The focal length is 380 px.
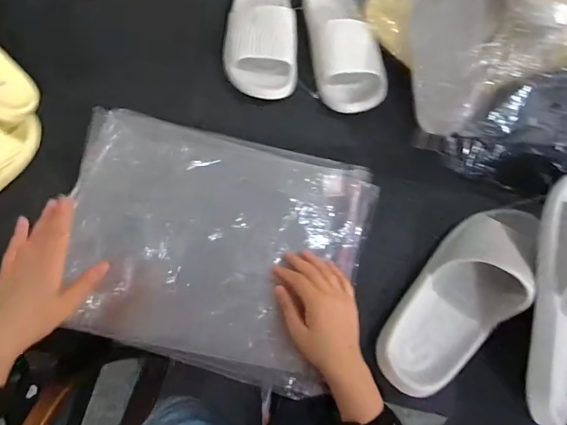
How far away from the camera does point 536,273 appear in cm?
44.7

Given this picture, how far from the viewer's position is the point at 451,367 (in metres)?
0.446

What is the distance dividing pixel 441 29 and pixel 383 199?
0.857ft

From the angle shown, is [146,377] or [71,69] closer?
[71,69]

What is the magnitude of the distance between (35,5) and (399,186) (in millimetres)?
758

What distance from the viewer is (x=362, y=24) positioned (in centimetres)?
63.7

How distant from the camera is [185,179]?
510 mm

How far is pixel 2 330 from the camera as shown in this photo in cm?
36.6

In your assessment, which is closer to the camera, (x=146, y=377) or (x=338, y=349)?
(x=338, y=349)

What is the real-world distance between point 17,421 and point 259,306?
275mm

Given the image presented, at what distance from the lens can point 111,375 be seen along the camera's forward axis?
1155 millimetres

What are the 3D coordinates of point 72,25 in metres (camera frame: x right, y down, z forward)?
(-0.438, -0.388, 0.794)

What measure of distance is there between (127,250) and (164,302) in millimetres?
88

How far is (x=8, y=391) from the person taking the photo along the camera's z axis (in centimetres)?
37.4

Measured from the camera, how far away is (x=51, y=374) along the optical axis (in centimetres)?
42.3

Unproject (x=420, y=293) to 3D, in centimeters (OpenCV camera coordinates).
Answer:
(17.1, 10.1, 47.8)

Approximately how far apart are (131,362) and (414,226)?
1.014m

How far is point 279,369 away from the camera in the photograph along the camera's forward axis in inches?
17.79

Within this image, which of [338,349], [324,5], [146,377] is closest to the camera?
[338,349]

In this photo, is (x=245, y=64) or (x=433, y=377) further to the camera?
(x=245, y=64)

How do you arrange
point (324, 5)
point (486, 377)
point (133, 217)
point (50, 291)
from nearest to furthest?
point (50, 291)
point (133, 217)
point (324, 5)
point (486, 377)

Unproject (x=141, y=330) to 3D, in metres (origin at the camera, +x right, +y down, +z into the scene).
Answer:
(-0.171, 0.142, 0.462)

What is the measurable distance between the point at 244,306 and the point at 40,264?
227 mm
